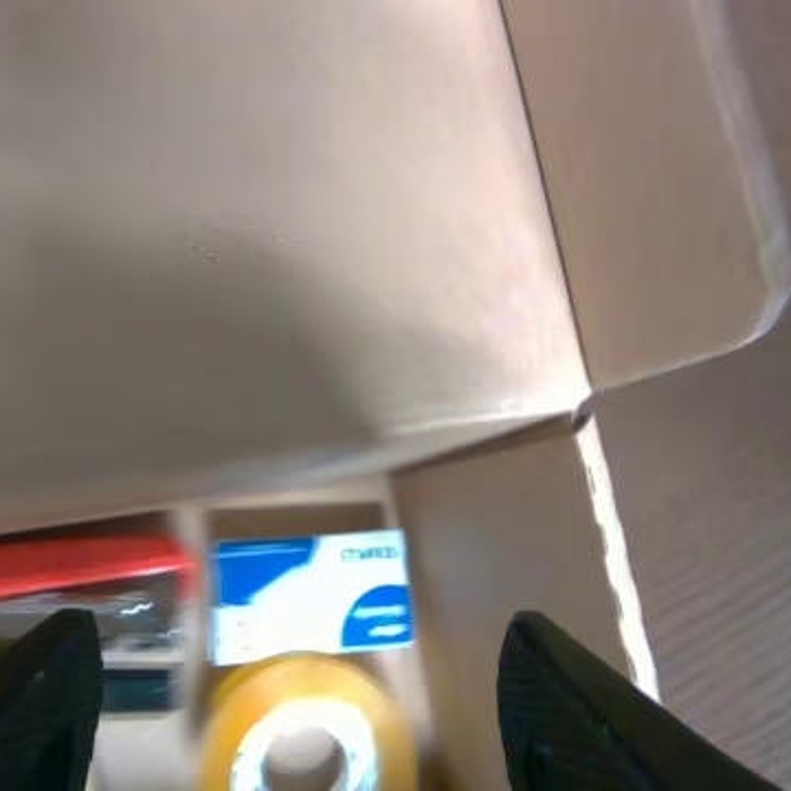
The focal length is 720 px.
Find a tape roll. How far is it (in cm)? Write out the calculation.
Position in the image: (286, 693)
Opposite edges: (212, 722), (405, 722)
Size in the image = 405 - 212 = 193 px
Actual size: about 5.0 cm
Depth = focal length * actual size / size in the image = 720 * 5.0 / 193 = 18.7 cm
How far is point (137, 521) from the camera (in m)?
0.193
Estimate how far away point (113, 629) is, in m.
0.166
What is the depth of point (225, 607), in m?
0.179
